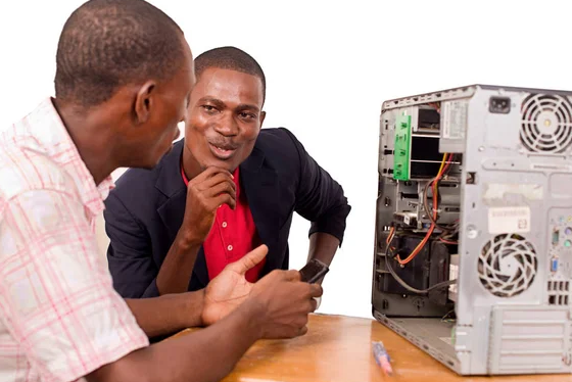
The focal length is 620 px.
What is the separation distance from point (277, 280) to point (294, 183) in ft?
2.51

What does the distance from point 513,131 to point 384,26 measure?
2102 millimetres

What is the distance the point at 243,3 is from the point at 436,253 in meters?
2.12

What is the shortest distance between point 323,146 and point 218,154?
1.47 metres

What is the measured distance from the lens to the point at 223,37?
3.21 metres

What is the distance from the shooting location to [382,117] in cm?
162

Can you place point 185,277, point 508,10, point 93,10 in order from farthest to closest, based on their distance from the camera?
1. point 508,10
2. point 185,277
3. point 93,10

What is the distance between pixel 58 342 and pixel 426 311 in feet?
3.04

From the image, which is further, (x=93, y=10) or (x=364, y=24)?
(x=364, y=24)

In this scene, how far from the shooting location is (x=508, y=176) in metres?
1.15

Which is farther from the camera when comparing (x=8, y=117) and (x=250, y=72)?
(x=8, y=117)

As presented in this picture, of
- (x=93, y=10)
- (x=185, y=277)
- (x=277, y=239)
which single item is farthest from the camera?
(x=277, y=239)

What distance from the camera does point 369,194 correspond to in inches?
128

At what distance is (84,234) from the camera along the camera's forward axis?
3.13 ft

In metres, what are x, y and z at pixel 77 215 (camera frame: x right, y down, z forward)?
(-0.32, 0.04, 0.96)

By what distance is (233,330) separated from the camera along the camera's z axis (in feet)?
3.60

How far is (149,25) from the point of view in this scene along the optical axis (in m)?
1.07

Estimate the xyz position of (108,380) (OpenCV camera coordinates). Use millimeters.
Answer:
(-263, 281, 922)

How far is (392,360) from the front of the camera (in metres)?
1.24

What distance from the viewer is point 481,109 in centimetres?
113

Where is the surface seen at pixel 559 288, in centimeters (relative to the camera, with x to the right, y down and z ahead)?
(52, 19, 118)

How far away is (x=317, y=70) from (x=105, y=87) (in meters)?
2.23

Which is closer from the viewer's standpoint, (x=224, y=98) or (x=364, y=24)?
(x=224, y=98)
